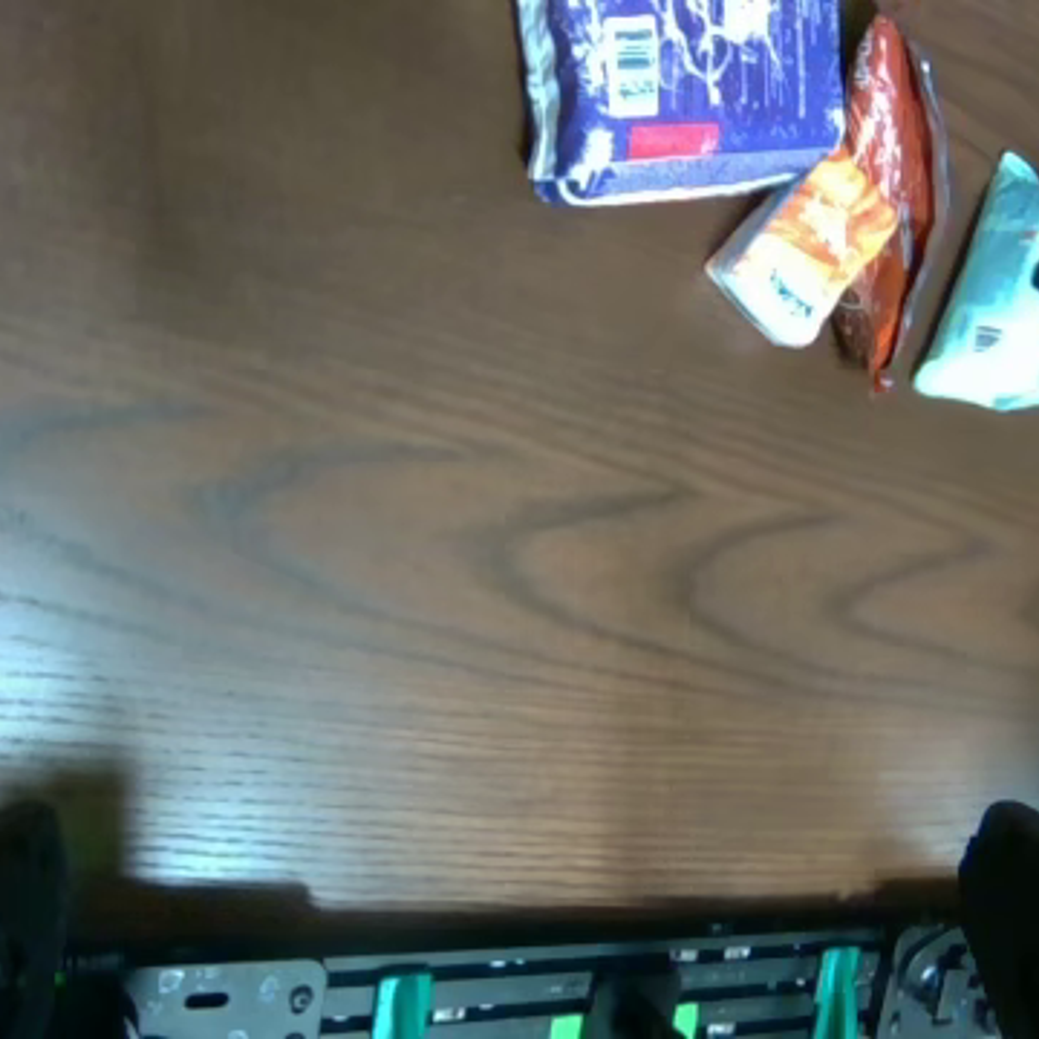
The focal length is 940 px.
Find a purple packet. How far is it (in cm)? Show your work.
Location: (688, 88)
Opposite edges: (532, 102), (844, 102)
Apparent span = 844 - 532 = 312 px
Real span ≈ 12.5 cm
Distance from the camera = focal length × real span / apparent span = 940 × 12.5 / 312 = 37.7 cm
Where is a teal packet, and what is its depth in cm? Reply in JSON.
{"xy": [997, 356], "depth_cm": 46.2}
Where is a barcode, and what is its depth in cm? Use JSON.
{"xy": [630, 41], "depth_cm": 33.8}
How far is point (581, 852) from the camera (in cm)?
43.7
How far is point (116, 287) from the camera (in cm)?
32.7
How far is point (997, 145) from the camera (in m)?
0.490
